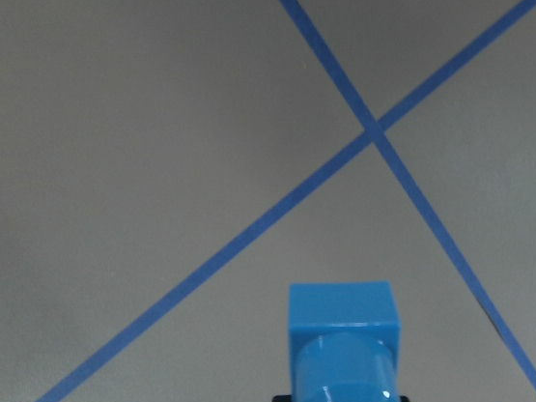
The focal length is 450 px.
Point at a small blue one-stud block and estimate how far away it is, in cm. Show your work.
Pixel: (344, 324)
Edge pixels: (290, 346), (398, 345)
Size in pixels = √((398 − 290)² + (346 − 345)²) = 108 px
Actual size ≈ 3.4 cm
Depth = focal length × actual size ÷ size in pixels = 450 × 3.4 ÷ 108 = 14.2 cm
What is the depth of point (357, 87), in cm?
30.1
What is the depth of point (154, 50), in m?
0.26
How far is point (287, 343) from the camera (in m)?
0.32
